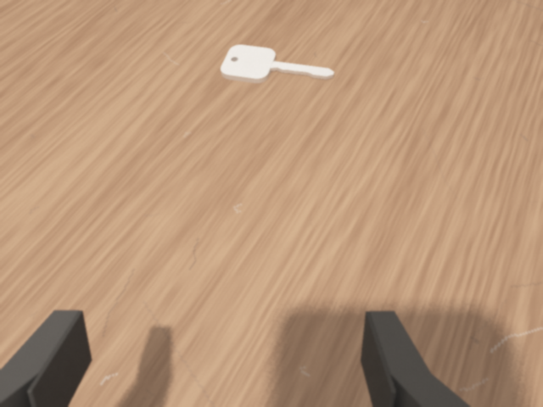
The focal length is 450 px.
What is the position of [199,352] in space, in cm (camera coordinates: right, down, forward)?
(-2.3, 4.8, 14.5)

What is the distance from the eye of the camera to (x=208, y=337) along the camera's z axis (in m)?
0.148

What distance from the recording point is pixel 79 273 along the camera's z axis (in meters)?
0.163

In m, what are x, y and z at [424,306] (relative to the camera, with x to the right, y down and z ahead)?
(0.052, 0.035, 0.151)

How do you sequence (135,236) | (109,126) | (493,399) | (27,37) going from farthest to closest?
(27,37), (109,126), (135,236), (493,399)

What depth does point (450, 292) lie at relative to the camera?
0.154m

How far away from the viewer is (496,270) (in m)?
0.158

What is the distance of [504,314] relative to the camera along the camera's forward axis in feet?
0.487

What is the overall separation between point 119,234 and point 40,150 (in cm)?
6.3

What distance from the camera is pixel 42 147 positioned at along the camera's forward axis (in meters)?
0.201

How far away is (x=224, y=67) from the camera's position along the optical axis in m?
0.224

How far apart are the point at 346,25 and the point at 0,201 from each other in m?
0.191

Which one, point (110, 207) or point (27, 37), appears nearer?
point (110, 207)

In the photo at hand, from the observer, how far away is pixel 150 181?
18.7 centimetres

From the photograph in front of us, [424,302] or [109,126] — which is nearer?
[424,302]

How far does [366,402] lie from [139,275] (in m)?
0.088

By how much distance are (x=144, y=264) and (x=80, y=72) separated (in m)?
0.123
